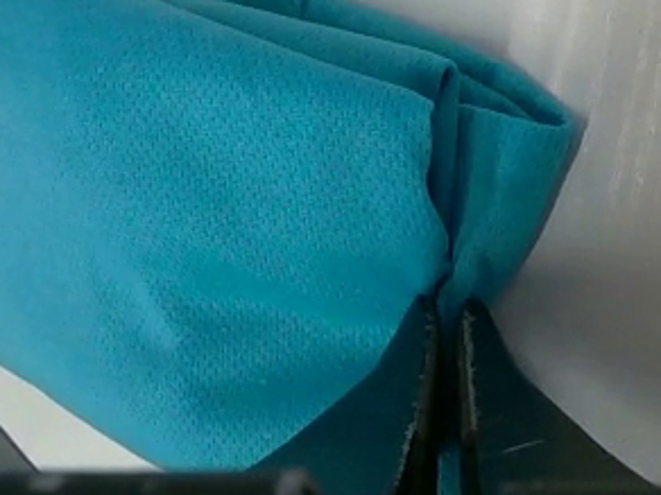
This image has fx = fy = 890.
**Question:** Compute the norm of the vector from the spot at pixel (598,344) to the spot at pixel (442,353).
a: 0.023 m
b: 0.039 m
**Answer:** b

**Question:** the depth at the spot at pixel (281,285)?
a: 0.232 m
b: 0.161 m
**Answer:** b

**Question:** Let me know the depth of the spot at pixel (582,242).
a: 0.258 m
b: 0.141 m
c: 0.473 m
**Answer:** b

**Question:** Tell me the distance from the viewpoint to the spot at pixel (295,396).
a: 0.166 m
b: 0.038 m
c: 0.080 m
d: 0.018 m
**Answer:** a

